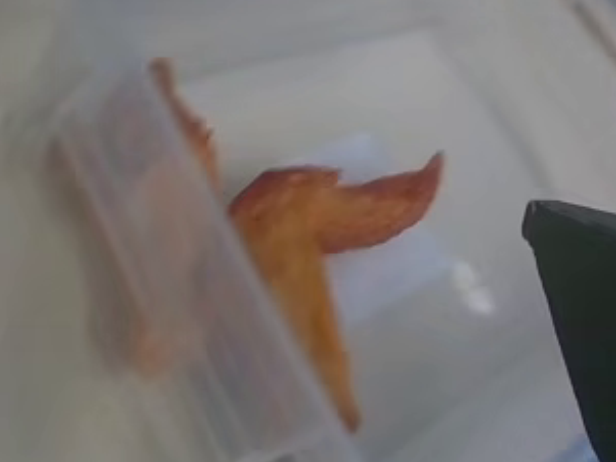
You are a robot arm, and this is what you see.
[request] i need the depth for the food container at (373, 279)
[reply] ~21.3 cm
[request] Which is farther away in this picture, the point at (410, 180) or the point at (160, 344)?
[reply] The point at (410, 180)
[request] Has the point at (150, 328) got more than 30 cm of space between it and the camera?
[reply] Nope
